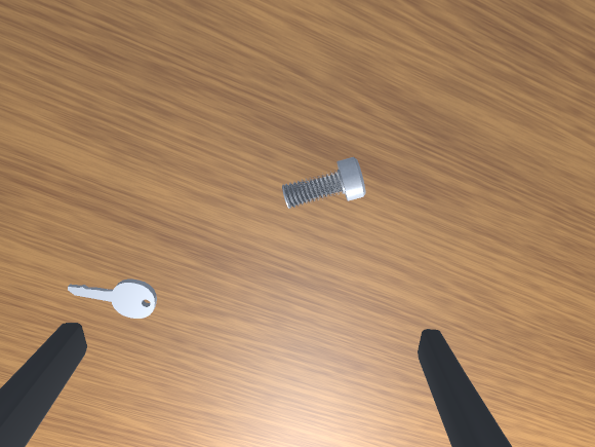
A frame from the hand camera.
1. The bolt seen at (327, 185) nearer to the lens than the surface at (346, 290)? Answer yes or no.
yes
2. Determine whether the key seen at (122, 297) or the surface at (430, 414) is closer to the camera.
the key seen at (122, 297)
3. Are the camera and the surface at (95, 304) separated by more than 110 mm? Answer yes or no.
yes
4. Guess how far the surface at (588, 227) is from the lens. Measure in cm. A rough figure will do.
16 cm
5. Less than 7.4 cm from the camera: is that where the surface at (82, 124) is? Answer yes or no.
no
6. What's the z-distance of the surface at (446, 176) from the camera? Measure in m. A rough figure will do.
0.15 m
